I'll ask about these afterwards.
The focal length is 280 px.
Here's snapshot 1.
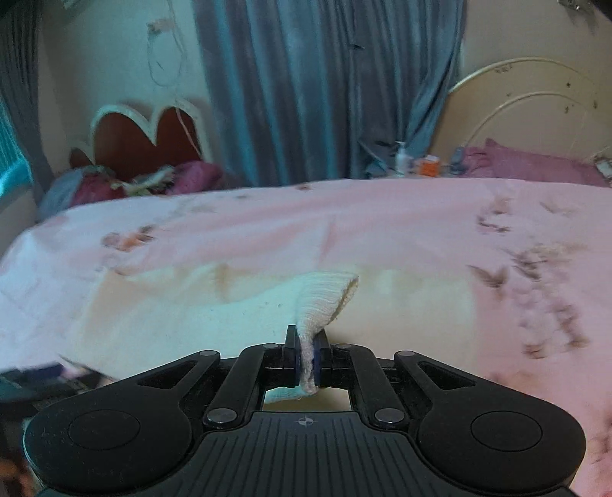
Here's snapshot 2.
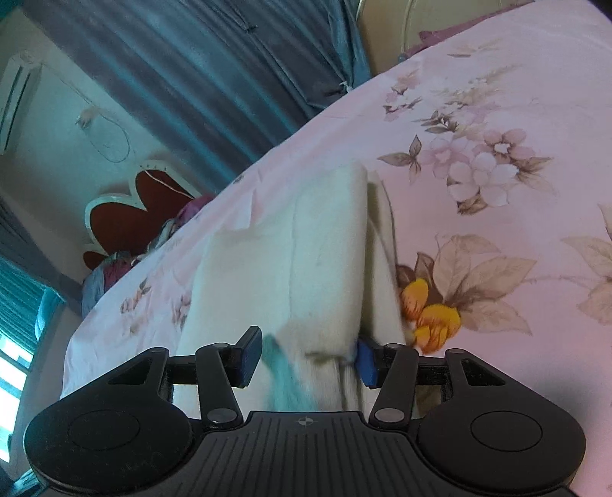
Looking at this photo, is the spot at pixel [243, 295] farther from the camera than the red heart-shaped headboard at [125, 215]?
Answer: no
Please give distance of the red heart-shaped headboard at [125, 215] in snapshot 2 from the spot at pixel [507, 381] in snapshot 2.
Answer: around 214.7 centimetres
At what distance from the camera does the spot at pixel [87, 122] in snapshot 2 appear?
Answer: around 124.5 centimetres
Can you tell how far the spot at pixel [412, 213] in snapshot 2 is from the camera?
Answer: around 20.8 centimetres
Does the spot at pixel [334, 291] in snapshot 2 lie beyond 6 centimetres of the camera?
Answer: yes
